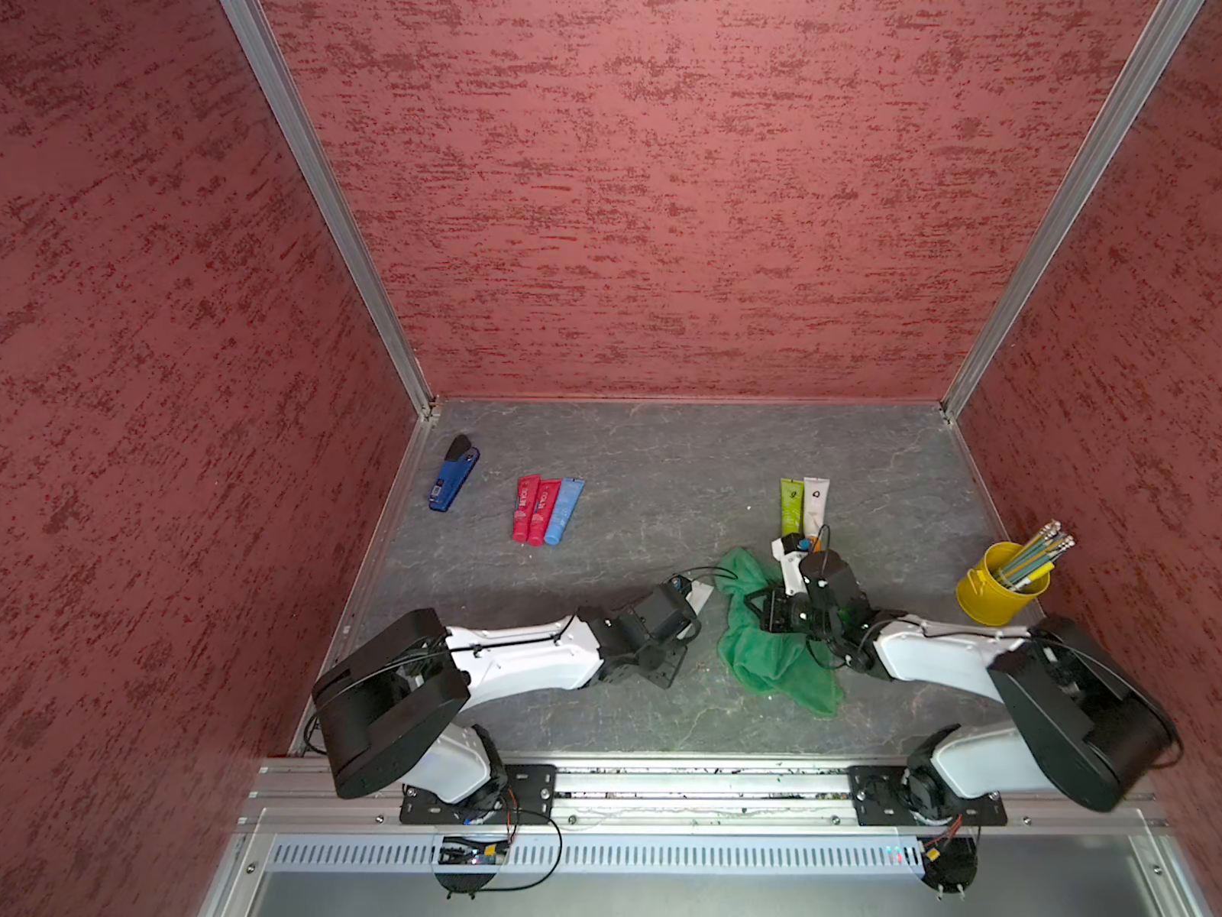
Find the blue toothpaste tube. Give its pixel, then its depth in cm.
(569, 495), 105.9 cm
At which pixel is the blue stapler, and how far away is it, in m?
(462, 457), 1.121 m
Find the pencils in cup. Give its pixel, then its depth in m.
(1035, 559), 0.840 m
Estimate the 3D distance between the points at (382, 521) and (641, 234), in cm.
74.3
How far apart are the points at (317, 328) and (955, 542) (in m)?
1.17
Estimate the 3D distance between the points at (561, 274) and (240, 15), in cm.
52.3
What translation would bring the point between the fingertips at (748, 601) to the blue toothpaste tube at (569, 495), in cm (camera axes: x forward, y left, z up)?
14.6, 32.1, 16.3
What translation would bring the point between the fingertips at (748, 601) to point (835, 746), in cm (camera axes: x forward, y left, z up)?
-11.1, -10.9, -18.2
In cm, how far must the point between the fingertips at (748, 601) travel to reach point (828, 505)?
26.8
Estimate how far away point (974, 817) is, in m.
0.74
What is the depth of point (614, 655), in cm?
60.5
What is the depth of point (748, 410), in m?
1.23
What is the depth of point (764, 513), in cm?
105.3
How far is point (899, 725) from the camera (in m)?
0.82
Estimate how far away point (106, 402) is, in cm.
55.7
